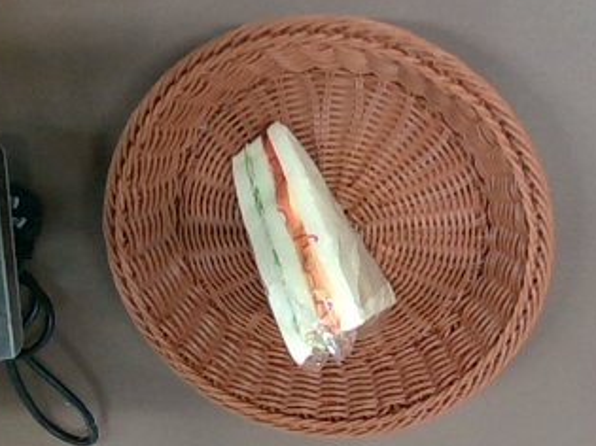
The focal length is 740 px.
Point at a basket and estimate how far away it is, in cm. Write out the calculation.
Position in the image: (466, 161)
Opposite edges: (103, 226), (553, 226)
Span in pixels = 553 - 103 = 450 px
True span ≈ 29.2 cm
Depth = focal length * true span / span in pixels = 740 * 29.2 / 450 = 48.0 cm
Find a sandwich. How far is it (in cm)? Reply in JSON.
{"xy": [307, 244], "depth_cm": 43.5}
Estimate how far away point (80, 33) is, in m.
0.498
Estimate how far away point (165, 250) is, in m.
0.524
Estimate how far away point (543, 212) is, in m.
0.451
